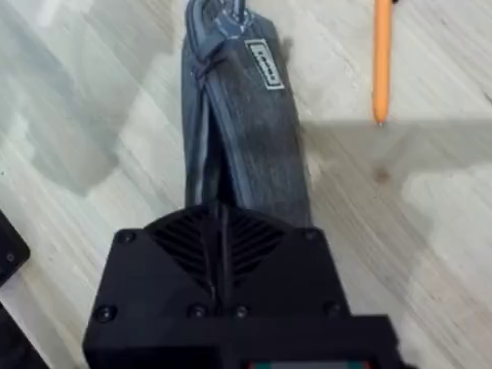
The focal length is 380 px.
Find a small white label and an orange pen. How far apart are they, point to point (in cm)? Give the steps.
Small white label: pixel (257, 45), depth ≈ 24.3 cm
Orange pen: pixel (380, 68), depth ≈ 26.1 cm
Gap across the image ≈ 8.8 cm
Depth gap = 26.1 − 24.3 = 1.8 cm
Straight-line distance = √(gap across the image² + depth gap²) = √(8.8² + 1.8²) = 9.0 cm
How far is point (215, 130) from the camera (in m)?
0.218
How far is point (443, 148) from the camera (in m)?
0.264
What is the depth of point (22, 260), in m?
0.367
